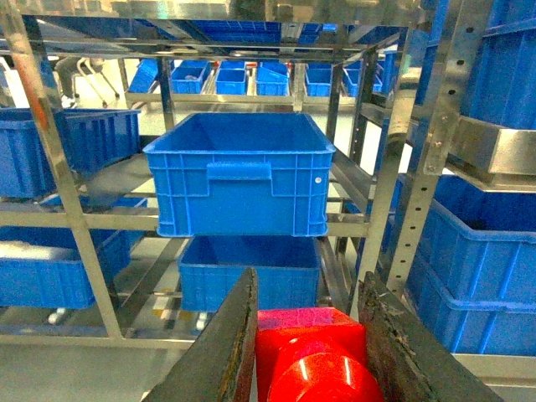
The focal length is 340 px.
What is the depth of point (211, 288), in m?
0.998
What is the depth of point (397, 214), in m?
0.780
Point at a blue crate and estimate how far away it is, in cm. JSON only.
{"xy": [235, 173], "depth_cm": 54.9}
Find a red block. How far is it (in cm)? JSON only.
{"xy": [310, 349], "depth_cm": 7.7}
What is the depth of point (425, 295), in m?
0.885
